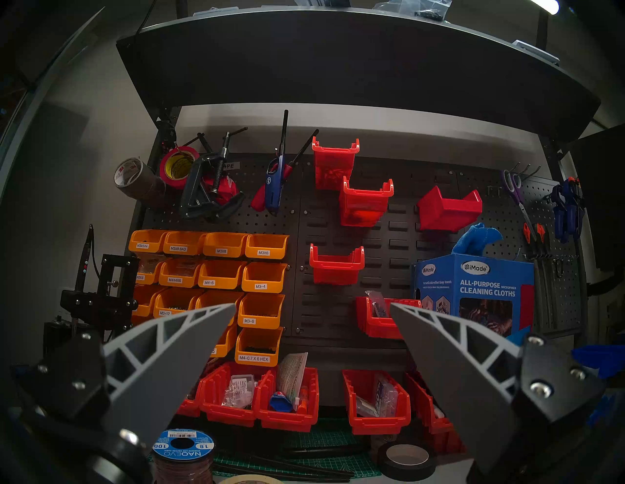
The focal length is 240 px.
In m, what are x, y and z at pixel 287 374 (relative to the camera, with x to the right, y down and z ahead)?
(-0.047, 0.258, 0.448)

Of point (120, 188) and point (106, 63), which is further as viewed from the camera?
point (106, 63)

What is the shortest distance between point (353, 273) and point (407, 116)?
0.720 m

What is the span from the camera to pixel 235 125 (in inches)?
33.25

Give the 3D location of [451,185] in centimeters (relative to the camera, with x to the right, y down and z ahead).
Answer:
(40.5, -16.9, 65.8)

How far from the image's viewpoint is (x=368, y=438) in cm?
45.2

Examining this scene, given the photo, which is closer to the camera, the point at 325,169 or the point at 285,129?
the point at 325,169

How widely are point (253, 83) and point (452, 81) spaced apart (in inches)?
22.10

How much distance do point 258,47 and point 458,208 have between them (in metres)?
0.610

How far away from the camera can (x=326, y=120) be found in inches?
33.06

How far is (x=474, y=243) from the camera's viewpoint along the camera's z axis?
0.424m

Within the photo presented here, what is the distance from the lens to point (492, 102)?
61.5 centimetres

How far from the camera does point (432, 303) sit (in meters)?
0.436

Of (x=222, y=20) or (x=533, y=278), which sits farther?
(x=222, y=20)

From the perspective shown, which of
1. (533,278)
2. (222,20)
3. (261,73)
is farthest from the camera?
(261,73)

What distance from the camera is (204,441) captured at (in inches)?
11.68

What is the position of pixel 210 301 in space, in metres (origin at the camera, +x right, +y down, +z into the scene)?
(-0.241, 0.140, 0.549)

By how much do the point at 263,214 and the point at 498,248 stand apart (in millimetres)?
659

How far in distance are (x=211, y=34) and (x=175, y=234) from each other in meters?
0.495

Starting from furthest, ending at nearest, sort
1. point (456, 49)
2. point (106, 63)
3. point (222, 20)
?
point (106, 63), point (456, 49), point (222, 20)

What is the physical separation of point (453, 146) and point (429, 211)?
0.433 metres

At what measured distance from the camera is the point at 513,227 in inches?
24.59

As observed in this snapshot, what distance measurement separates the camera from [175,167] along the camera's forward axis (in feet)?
1.931
